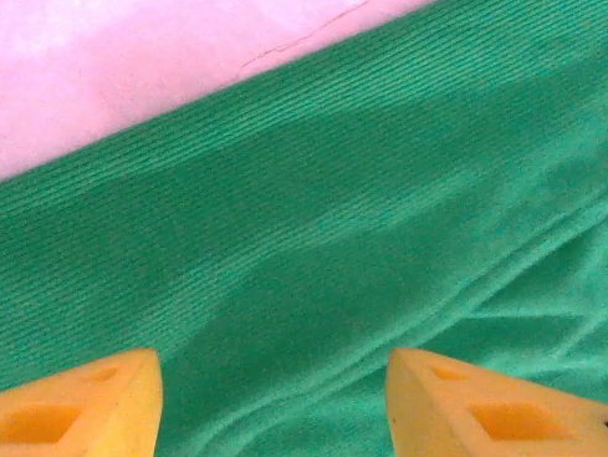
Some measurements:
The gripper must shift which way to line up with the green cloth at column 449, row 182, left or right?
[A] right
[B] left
[A]
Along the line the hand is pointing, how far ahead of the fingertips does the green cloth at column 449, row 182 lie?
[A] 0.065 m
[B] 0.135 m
[A]
